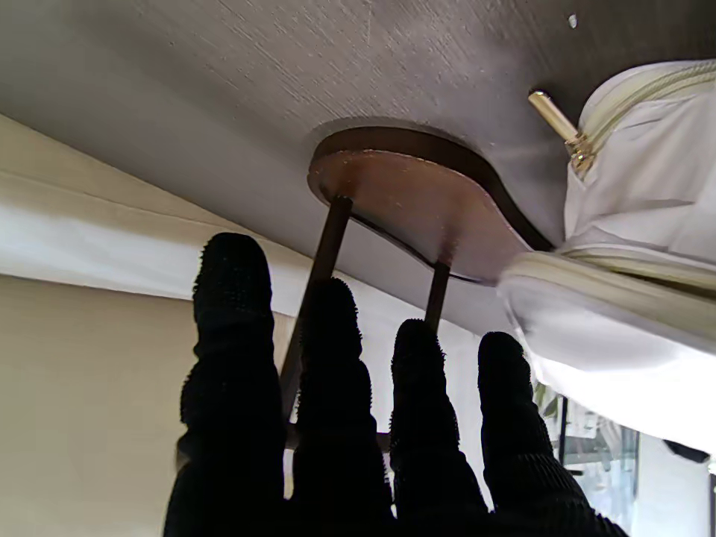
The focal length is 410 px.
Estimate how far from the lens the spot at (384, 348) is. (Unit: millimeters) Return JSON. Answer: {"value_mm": 638}
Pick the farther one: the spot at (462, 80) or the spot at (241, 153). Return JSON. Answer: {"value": "spot at (241, 153)"}
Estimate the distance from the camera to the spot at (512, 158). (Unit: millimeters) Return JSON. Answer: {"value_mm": 196}
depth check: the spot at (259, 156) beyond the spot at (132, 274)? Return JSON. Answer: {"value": false}
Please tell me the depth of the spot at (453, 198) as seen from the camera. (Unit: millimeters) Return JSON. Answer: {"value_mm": 229}
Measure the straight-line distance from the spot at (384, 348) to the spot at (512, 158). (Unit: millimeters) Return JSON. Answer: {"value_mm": 479}
